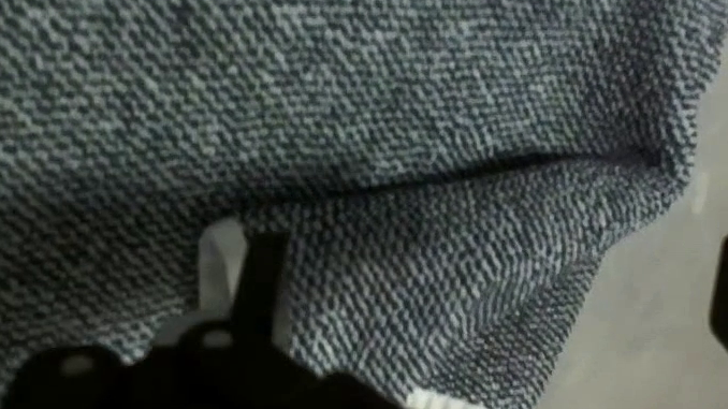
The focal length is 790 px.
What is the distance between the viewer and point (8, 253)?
17.7 cm

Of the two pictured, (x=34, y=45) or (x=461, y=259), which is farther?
(x=461, y=259)

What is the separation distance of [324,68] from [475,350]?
111 mm

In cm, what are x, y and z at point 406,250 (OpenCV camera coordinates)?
(1.2, 1.3, 22.1)

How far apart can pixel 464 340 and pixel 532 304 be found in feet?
0.108

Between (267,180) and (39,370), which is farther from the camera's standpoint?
(267,180)

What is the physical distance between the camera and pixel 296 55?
0.199 m

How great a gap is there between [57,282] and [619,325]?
0.262 metres

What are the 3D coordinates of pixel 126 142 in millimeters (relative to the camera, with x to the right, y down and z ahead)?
(-56, -15, 184)

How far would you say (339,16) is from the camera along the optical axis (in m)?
0.201

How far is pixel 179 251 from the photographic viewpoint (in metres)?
0.203

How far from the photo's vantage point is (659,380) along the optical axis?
0.404m

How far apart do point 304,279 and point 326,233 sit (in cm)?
1.4

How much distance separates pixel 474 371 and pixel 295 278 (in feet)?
0.285

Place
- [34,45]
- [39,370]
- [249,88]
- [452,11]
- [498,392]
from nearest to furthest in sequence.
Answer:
[39,370]
[34,45]
[249,88]
[452,11]
[498,392]

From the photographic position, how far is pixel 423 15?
8.45 inches

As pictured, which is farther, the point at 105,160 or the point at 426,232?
the point at 426,232

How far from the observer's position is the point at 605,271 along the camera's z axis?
34.1 centimetres

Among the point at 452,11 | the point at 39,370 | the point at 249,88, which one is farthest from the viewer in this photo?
the point at 452,11

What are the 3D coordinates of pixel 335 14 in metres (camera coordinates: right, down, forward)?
(-0.007, -0.049, 0.200)

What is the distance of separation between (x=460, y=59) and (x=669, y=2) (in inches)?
2.83

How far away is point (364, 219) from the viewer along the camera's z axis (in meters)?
0.217

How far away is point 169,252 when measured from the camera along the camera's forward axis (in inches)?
7.91
